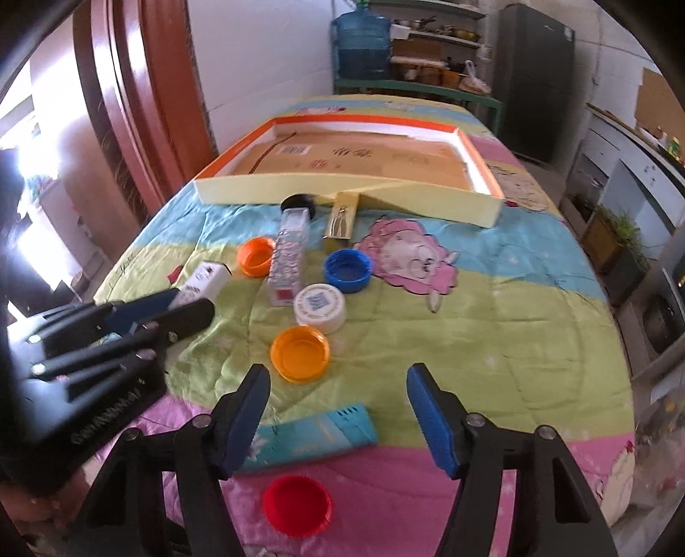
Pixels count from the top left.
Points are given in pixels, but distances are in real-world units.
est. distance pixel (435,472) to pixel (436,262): 14.0 cm.
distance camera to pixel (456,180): 25.7 cm.
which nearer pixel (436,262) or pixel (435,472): Pixel (435,472).
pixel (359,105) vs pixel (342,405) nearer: Pixel (342,405).
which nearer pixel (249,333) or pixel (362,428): Pixel (362,428).
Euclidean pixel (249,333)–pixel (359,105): 62.5 cm.
